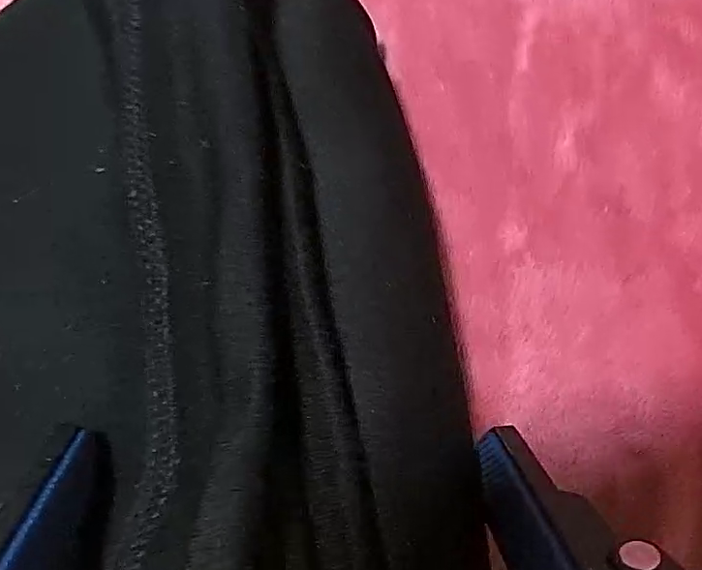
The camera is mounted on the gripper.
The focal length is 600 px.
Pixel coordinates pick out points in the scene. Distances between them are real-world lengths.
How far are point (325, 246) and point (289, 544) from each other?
Looks like 5.8 cm.
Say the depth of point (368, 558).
It's 9.7 cm away.
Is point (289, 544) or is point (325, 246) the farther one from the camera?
Point (325, 246) is farther.
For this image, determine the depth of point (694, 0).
Somewhere near 14.5 cm.
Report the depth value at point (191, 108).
Around 12.7 cm.
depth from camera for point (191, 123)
12.6 cm from the camera.
